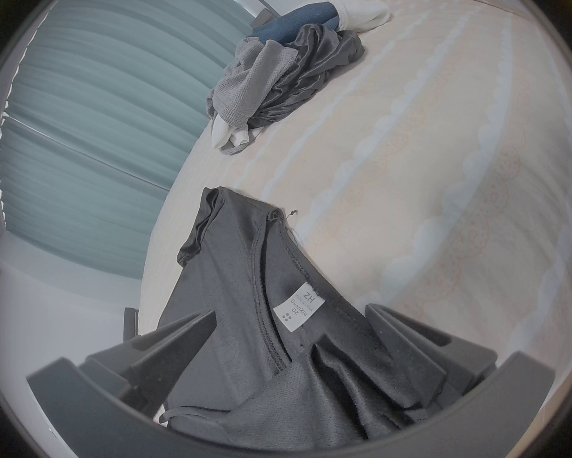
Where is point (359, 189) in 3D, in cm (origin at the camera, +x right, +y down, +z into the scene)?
(5.4, -2.9, 11.2)

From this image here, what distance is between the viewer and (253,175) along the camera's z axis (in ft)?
0.729

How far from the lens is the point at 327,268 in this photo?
111 millimetres

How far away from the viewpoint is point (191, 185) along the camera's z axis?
51.3 centimetres

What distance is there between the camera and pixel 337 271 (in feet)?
0.347

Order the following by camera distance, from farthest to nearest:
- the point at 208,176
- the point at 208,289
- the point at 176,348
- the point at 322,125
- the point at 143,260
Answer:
the point at 143,260 > the point at 208,176 > the point at 208,289 > the point at 322,125 > the point at 176,348

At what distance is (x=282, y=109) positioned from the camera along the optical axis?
20.8 centimetres

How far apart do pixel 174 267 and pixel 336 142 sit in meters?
0.460

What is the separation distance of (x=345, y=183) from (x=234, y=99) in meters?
0.197

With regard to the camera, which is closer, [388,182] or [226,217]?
[388,182]

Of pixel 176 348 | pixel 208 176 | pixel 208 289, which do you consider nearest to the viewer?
pixel 176 348

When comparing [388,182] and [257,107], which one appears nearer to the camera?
[388,182]

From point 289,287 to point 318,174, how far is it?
0.101m

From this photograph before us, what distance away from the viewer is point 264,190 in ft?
0.628

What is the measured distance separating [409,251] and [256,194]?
0.171 meters

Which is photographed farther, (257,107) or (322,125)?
(257,107)

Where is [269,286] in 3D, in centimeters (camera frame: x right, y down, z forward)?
(-1.4, 5.0, 14.0)

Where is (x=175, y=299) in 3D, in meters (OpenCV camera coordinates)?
(-0.235, 0.149, 0.294)

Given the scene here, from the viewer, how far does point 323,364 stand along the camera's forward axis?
7.9 cm

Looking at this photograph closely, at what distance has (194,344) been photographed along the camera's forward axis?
6.6 centimetres

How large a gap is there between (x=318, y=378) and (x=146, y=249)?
2399 mm

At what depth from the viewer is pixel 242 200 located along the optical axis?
0.193 metres

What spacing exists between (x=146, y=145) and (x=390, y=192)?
5.636 ft
